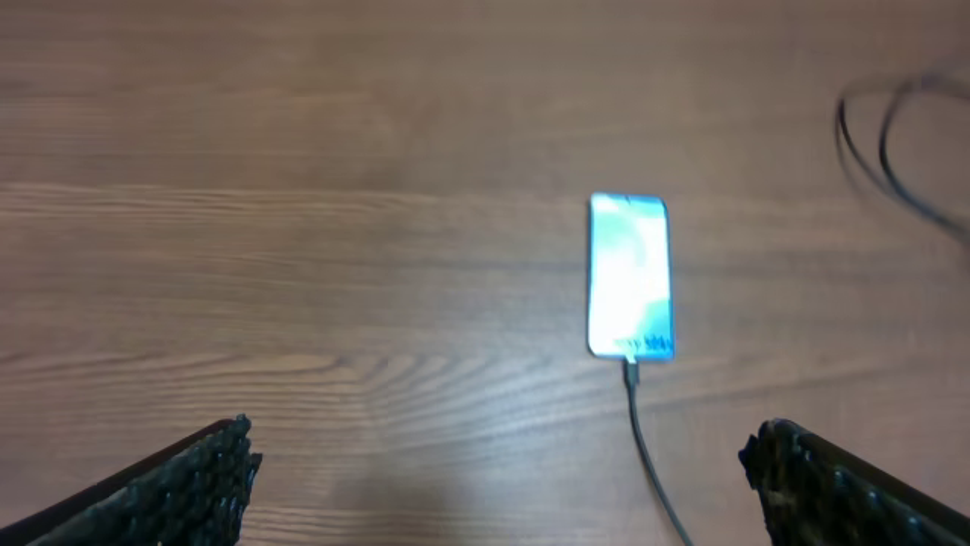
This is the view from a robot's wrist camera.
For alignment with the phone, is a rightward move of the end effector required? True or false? true
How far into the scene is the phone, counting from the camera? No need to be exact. about 0.45 m
